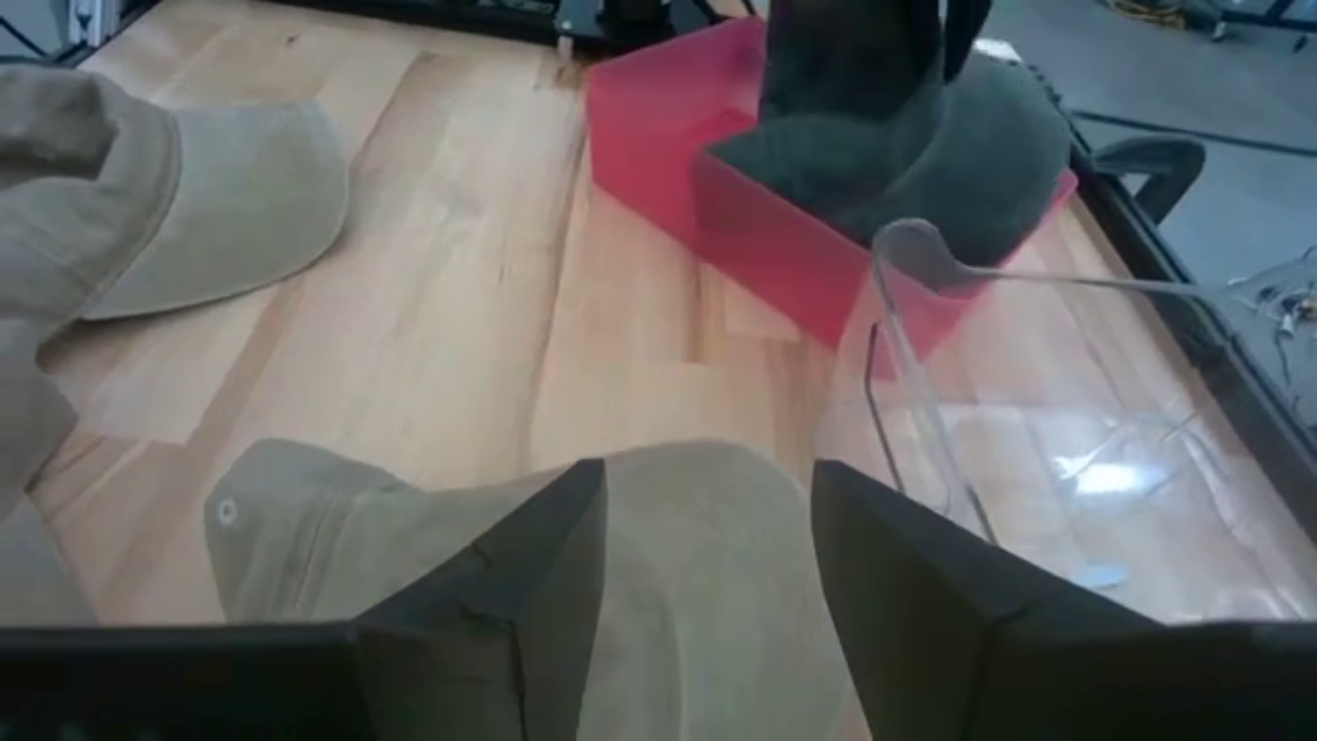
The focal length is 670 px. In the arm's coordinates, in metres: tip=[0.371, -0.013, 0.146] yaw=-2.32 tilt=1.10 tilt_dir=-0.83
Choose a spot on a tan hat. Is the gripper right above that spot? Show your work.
Tan hat: pixel (171, 206)
Where the gripper would land: (630, 710)
Offset right in the picture ≈ -0.216 m
Offset up in the picture ≈ 0.200 m
Picture right, in the arm's axes = (cos(yaw), sin(yaw)) = (cos(-2.32), sin(-2.32)) = (-0.681, -0.732)
Picture up, in the arm's axes = (-sin(yaw), cos(yaw)) = (0.732, -0.681)
Move = offset right × picture right + offset up × picture up = -0.216 × (-0.681, -0.732) + 0.200 × (0.732, -0.681) = (0.293, 0.022) m
Target = tip + move = (0.371, -0.013) + (0.293, 0.022) = (0.664, 0.009) m
Distance to move = √(0.293² + 0.022²) = 0.294 m
Lined up (within 0.02 m)? 0.294 ≥ 0.02, so no
